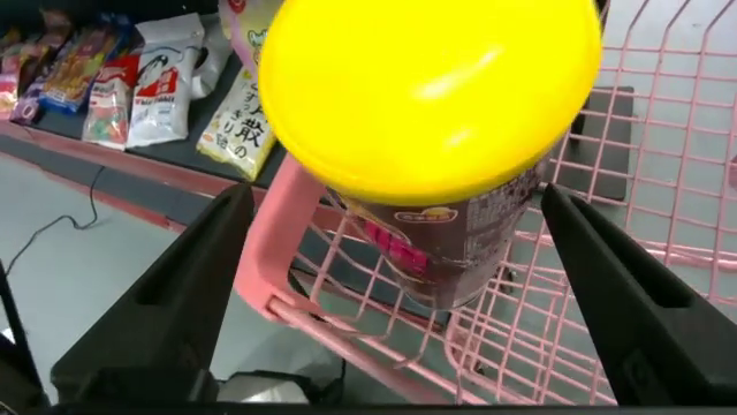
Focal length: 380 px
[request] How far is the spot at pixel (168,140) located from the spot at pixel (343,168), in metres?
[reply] approx. 0.615 m
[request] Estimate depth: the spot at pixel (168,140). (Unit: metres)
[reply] approx. 0.600 m
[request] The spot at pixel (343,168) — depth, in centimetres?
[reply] approx. 7.8 cm
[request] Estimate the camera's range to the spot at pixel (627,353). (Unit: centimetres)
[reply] approx. 8.4 cm
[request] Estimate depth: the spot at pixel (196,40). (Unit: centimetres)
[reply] approx. 61.3 cm
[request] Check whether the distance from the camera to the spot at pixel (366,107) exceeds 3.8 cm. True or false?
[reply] true
